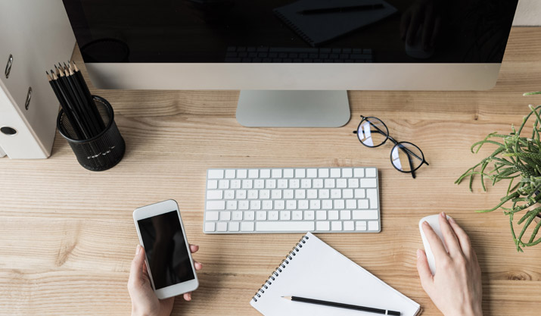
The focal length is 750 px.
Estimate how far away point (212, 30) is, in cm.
112.0
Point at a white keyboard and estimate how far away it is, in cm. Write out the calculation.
Pixel: (292, 201)
Endpoints: (206, 202), (378, 199)
Apparent size = sqrt((378 - 206)^2 + (202 - 199)^2) = 172 px
Actual size: about 26.9 cm
Depth = focal length * actual size / apparent size = 750 * 26.9 / 172 = 117.3 cm
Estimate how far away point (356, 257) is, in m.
1.130
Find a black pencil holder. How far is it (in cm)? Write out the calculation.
Pixel: (96, 145)
Endpoints: (63, 110), (113, 166)
Apparent size = sqrt((113 - 63)^2 + (166 - 110)^2) = 75 px
Actual size: about 12.0 cm
Depth = focal length * actual size / apparent size = 750 * 12.0 / 75 = 120.0 cm
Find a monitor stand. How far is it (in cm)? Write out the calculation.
Pixel: (293, 108)
Endpoints: (237, 108), (349, 108)
Apparent size = 349 - 237 = 112 px
Actual size: about 19.0 cm
Depth = focal length * actual size / apparent size = 750 * 19.0 / 112 = 127.2 cm
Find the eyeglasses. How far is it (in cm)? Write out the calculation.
Pixel: (399, 150)
Endpoints: (359, 123), (420, 167)
Apparent size = sqrt((420 - 359)^2 + (167 - 123)^2) = 75 px
Actual size: about 12.2 cm
Depth = focal length * actual size / apparent size = 750 * 12.2 / 75 = 122.0 cm
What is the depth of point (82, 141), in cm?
115.5
